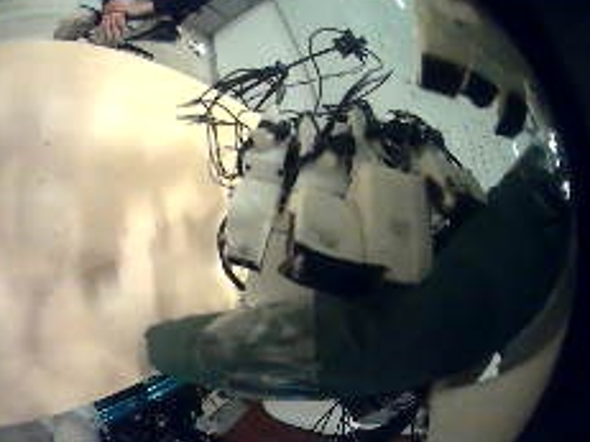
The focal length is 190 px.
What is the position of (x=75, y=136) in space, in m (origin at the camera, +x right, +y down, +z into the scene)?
(-0.355, -0.169, 0.169)

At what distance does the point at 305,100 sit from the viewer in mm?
1241

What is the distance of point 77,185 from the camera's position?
17.7cm

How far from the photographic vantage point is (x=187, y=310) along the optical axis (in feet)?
1.174

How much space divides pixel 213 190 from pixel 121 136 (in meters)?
0.269

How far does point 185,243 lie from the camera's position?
37.9 cm

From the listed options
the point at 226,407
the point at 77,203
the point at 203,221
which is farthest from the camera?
the point at 226,407

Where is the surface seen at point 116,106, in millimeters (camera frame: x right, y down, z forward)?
(-333, -257, 242)

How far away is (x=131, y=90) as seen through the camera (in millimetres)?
274

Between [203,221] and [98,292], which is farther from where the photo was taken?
[203,221]

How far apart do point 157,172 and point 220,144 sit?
0.819 feet

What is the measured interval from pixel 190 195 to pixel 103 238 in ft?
0.749

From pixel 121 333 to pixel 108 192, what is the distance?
0.270 m

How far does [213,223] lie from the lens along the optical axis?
0.470 m

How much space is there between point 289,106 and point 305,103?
0.387ft

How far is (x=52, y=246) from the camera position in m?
0.128

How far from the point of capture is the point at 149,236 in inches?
11.74

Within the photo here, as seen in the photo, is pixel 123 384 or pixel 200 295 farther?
pixel 200 295

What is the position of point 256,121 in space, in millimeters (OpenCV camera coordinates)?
(-139, -428, 767)

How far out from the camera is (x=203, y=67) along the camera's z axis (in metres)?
1.355

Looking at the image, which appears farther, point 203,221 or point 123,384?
point 203,221

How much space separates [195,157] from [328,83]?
1.157 m

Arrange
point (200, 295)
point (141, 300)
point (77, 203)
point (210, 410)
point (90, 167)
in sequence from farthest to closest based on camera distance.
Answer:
point (210, 410), point (200, 295), point (141, 300), point (90, 167), point (77, 203)
